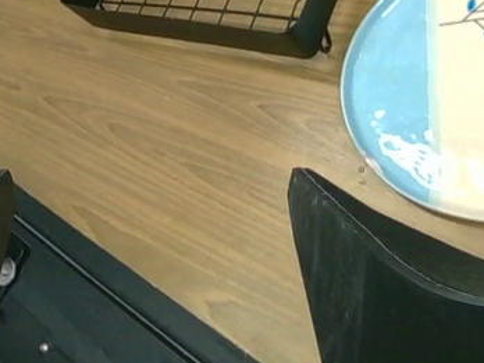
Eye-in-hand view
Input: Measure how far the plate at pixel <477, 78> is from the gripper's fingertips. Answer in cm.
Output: 32.7 cm.
